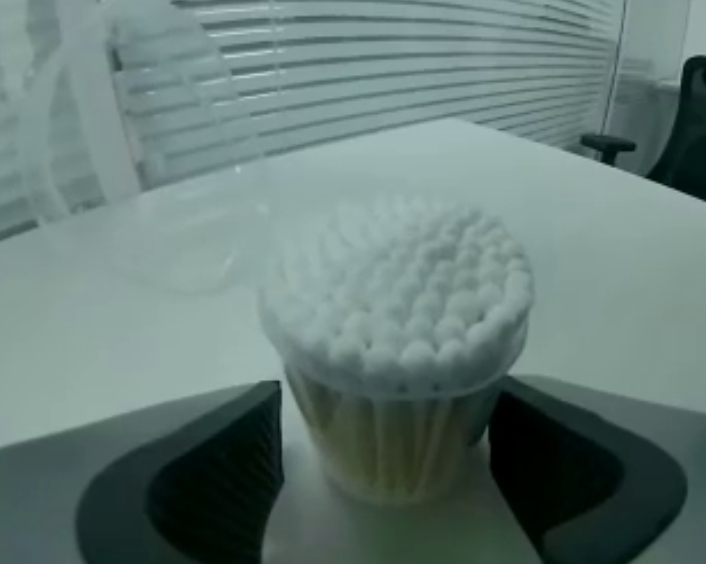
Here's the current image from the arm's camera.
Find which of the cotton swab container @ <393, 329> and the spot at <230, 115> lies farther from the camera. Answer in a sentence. The spot at <230, 115> is the more distant one.
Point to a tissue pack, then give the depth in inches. I don't see any tissue pack in this image.
